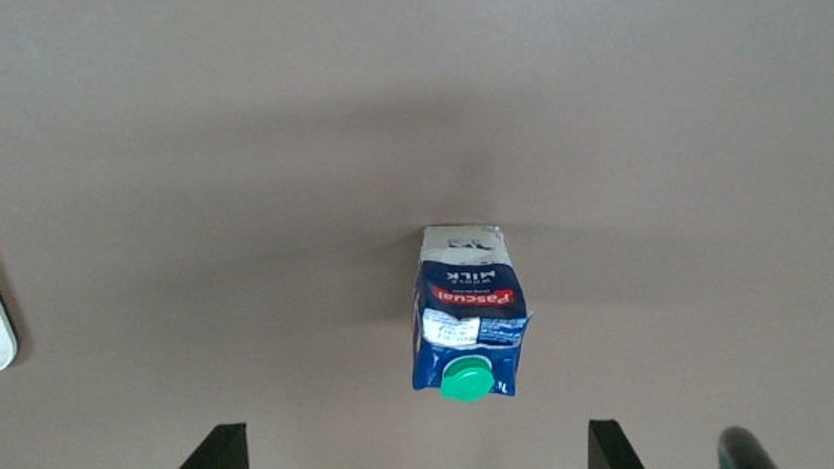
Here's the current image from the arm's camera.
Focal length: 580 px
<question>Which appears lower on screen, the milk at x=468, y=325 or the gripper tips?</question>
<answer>the gripper tips</answer>
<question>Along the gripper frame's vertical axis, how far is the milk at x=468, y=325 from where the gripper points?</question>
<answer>down: 2.9 centimetres</answer>
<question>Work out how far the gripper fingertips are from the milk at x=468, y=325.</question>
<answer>approximately 20.1 centimetres</answer>
